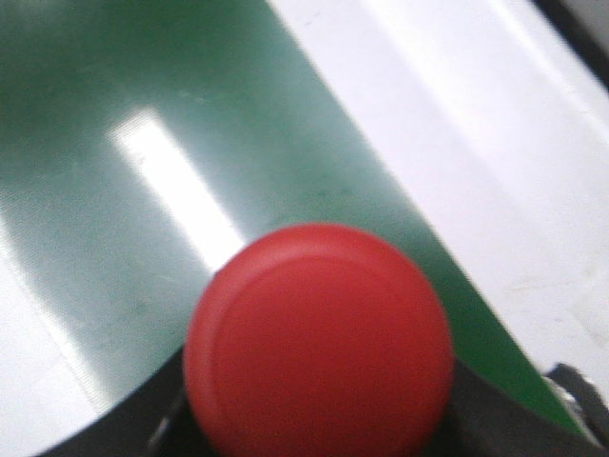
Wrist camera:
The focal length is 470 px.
the red button at (319, 335) camera depth = 6.7 cm
depth to the point at (475, 312) = 19.2 cm
Euclidean the point at (130, 329)–the red button at (319, 335) = 13.6 cm
which farther the point at (265, 83) or the point at (556, 264) = the point at (556, 264)
Euclidean the point at (25, 256)–the point at (315, 59) = 19.3 cm
farther from camera (the point at (130, 329) vs the point at (49, 417)) = the point at (49, 417)
closer: the point at (25, 256) or the point at (315, 59) = the point at (25, 256)
